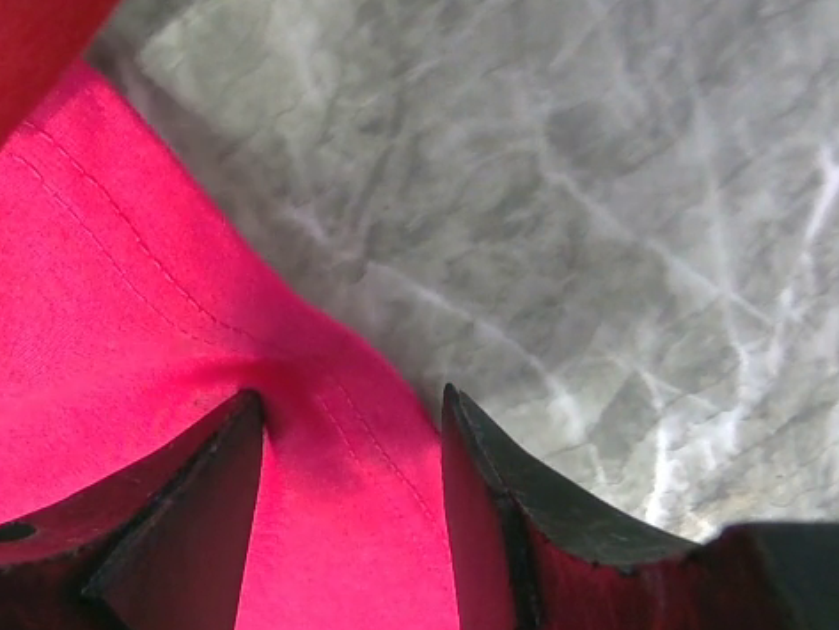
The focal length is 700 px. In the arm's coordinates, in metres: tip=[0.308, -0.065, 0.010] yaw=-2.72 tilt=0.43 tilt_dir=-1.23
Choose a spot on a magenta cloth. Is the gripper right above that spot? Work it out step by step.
Magenta cloth: at (18, 318)
Spot straight below the gripper: (349, 403)
Offset right in the image ≈ -0.065 m
Offset up in the image ≈ 0.021 m
Image right, in the arm's axes = (cos(yaw), sin(yaw)) = (cos(-2.72), sin(-2.72)) = (-0.912, -0.409)
Image up, in the arm's axes = (-sin(yaw), cos(yaw)) = (0.409, -0.912)
Move = offset right * image right + offset up * image up = -0.065 * (-0.912, -0.409) + 0.021 * (0.409, -0.912) = (0.068, 0.007) m
New position = tip + move = (0.308, -0.065) + (0.068, 0.007) = (0.376, -0.058) m
Distance to move = sqrt(0.068^2 + 0.007^2) = 0.068 m
Lined up (within 0.02 m)? 0.068 >= 0.02, so no
